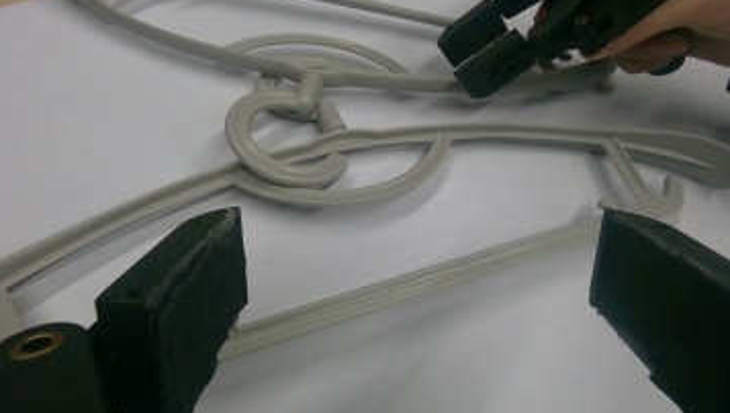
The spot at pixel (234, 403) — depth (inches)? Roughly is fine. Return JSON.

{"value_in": 6}

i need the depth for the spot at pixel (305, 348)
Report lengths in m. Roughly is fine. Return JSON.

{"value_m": 0.18}

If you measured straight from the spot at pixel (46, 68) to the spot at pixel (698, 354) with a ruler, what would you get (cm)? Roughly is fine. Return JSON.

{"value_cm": 33}

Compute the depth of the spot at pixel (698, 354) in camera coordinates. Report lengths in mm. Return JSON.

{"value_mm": 70}

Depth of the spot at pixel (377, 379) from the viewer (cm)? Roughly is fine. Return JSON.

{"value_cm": 17}

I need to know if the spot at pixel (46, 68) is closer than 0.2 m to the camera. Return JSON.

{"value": false}

